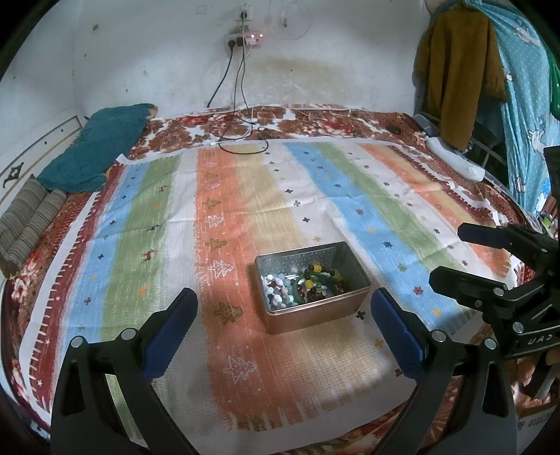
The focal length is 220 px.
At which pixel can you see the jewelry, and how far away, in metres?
(302, 284), 0.324 metres

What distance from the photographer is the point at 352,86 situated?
1.001 metres

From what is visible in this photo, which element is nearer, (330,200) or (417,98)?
(330,200)

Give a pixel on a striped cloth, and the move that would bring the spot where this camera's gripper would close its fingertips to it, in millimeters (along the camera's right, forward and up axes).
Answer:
(245,209), offset (-85, 338, 81)

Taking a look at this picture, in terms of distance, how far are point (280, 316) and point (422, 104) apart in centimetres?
159.1

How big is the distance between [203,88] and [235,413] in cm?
118.7

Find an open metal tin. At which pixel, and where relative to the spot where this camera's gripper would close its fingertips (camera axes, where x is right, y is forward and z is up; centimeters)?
(312, 313), offset (3.6, 12.3, -6.8)

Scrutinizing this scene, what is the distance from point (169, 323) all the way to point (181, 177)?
562 mm

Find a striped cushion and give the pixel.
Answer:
(22, 222)

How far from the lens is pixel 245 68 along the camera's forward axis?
2.729 feet

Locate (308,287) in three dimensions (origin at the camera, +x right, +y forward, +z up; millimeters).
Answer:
(38, 318, -87)

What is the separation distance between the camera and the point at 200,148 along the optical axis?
69.9 cm

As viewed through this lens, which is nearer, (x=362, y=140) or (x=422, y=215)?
(x=422, y=215)

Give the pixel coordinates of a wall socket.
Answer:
[245, 16]

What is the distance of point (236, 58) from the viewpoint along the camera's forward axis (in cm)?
78.4

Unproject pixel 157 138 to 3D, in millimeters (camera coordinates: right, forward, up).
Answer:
(-548, 756, 401)

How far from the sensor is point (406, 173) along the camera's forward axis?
0.697 m

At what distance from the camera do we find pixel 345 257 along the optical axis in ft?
1.060

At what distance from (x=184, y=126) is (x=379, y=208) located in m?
0.871

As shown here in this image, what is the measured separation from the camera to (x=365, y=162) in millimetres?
717

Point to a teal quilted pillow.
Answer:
(96, 150)

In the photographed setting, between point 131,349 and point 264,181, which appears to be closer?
point 131,349

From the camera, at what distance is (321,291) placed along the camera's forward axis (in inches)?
12.66
